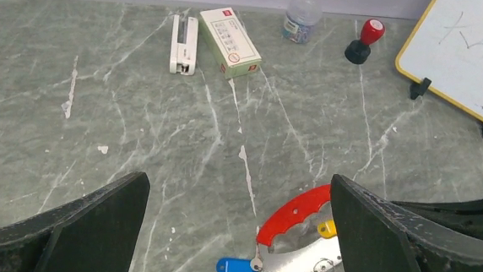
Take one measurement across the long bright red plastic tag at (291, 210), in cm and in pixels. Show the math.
Actual size ~ 2.7 cm
Opposite edges: (286, 204), (300, 222)
Size in the image = sqrt((300 - 286)**2 + (222 - 204)**2) = 23 px
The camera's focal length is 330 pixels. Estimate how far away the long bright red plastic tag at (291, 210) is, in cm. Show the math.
Depth = focal length * actual size / size in the image = 330 * 2.7 / 23 = 38.7 cm
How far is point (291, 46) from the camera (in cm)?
58.0
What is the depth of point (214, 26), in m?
0.507
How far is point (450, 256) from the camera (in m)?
0.062
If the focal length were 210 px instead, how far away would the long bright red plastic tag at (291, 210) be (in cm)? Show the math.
Depth = focal length * actual size / size in the image = 210 * 2.7 / 23 = 24.7 cm
